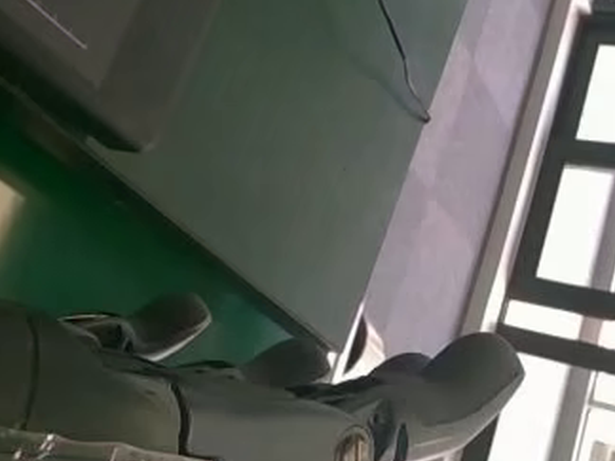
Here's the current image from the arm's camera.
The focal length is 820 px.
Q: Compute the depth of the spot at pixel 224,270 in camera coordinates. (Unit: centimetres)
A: 52.9 cm
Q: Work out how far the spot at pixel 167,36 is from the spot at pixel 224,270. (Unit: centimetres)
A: 18.6 cm
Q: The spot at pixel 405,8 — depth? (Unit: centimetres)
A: 65.3 cm
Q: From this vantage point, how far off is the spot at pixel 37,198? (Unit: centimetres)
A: 43.6 cm
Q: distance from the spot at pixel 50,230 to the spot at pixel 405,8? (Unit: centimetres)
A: 35.1 cm
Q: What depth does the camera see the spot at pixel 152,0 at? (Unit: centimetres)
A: 37.3 cm
